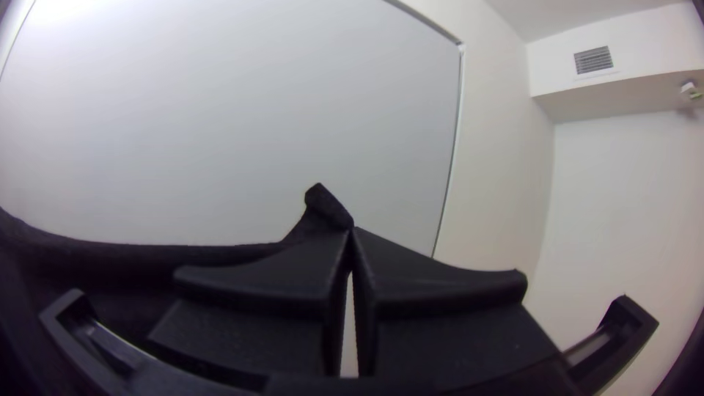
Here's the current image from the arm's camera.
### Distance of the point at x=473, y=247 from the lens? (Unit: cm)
Around 87.6 cm.

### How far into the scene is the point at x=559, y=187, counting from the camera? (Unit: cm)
Looks like 114.1 cm.

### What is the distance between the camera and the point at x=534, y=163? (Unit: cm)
Close to 109.9 cm.

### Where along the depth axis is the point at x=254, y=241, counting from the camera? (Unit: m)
Somewhere near 0.547 m.

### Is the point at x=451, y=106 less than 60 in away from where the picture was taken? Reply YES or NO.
YES

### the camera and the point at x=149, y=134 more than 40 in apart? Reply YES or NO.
NO

